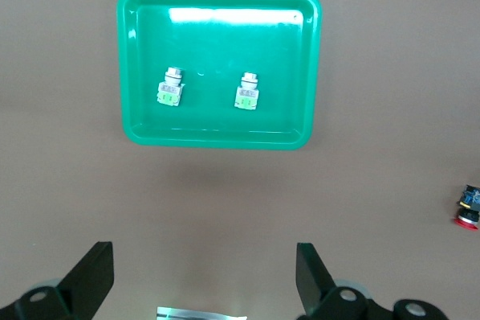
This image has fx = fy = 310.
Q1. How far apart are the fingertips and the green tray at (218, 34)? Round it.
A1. 17 in

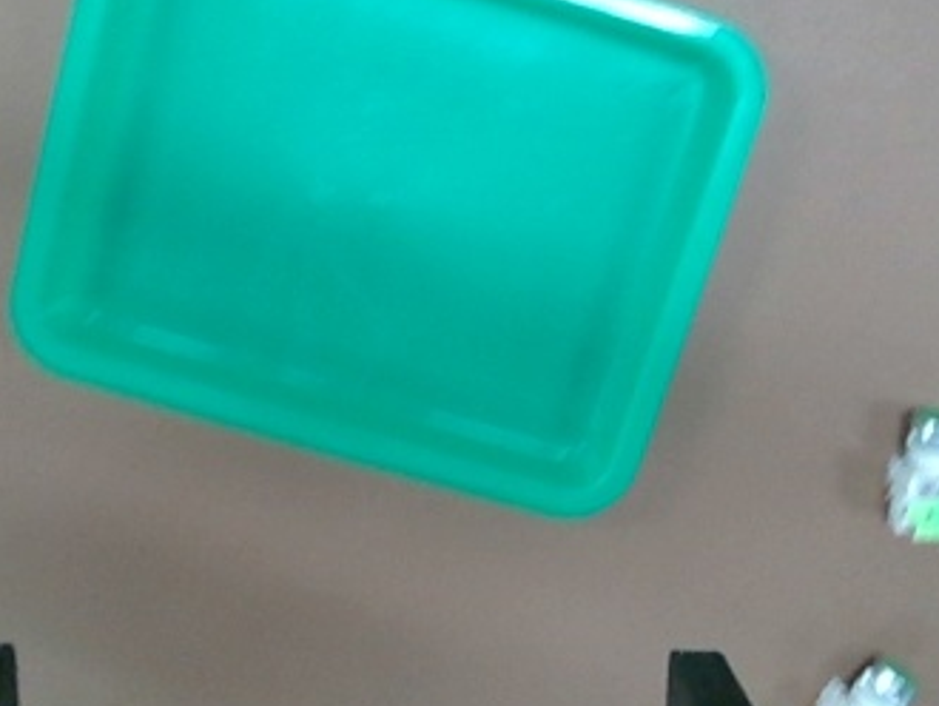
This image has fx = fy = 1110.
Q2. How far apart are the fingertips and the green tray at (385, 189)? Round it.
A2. 17 in

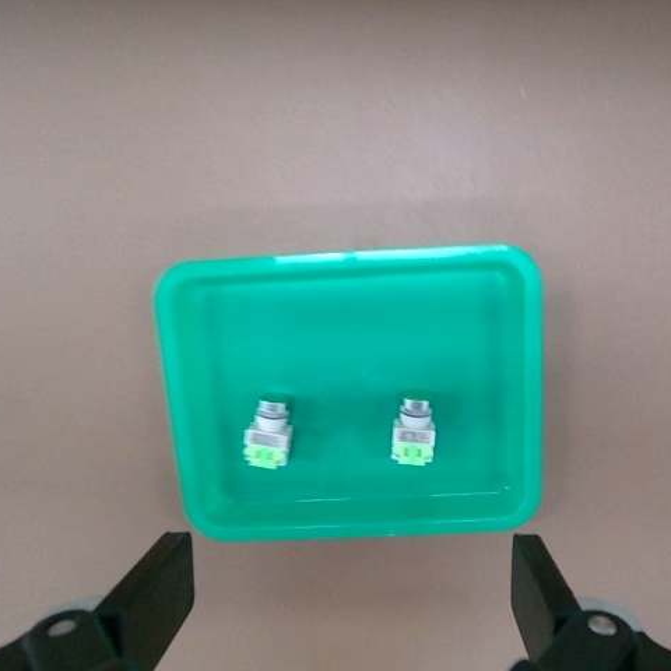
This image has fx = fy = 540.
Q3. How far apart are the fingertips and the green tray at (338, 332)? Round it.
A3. 14 in

